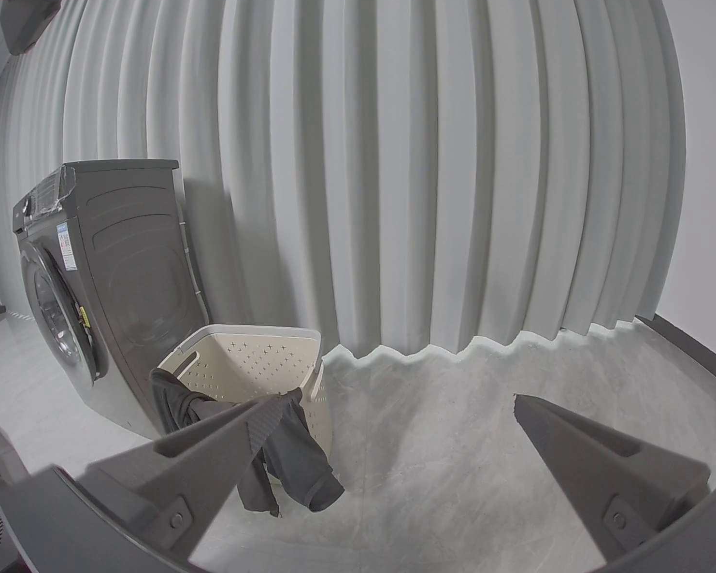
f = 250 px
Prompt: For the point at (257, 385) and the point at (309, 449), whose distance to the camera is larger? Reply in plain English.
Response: The point at (257, 385) is more distant.

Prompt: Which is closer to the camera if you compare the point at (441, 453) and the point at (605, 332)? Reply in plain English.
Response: The point at (441, 453) is nearer the lens.

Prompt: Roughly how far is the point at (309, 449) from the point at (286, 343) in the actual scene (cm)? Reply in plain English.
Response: About 30 centimetres, straight-line.

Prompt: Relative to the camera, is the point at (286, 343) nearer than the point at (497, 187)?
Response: Yes.

